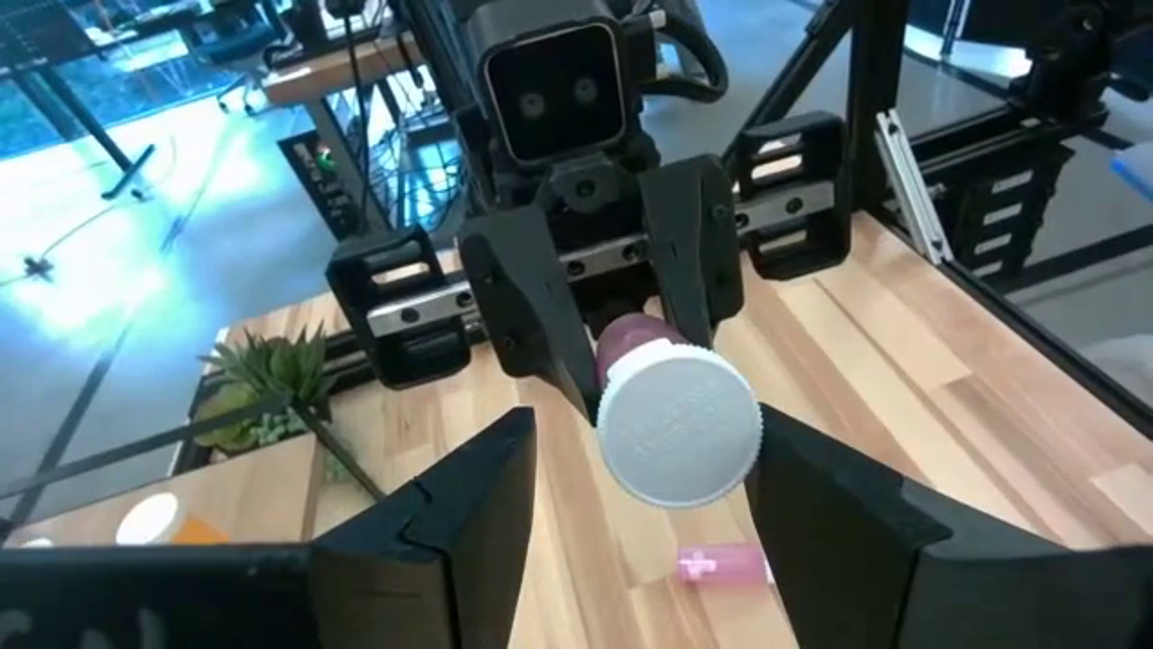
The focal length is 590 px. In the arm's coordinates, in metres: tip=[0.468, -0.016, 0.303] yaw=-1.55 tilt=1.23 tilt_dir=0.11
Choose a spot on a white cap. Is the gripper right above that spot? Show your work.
White cap: pixel (678, 415)
Where the gripper would land: (636, 432)
Error right in the image ≈ 0.009 m
Error up in the image ≈ -0.011 m (measured in the arm's xy plane; from this camera angle, the point appears above the landing spot)
Image right, in the arm's axes = (cos(yaw), sin(yaw)) = (cos(-1.55), sin(-1.55)) = (0.021, -1.000)
Image up, in the arm's axes = (-sin(yaw), cos(yaw)) = (1.000, 0.021)
Move = error right × image right + error up × image up = 0.009 × (0.021, -1.000) + (-0.011) × (1.000, 0.021) = (-0.011, -0.009) m
New position = tip + move = (0.468, -0.016) + (-0.011, -0.009) = (0.457, -0.025) m
Distance to move = √((-0.011)² + (-0.009)²) = 0.014 m
Lined up (within 0.02 m)? 0.014 < 0.02, so yes
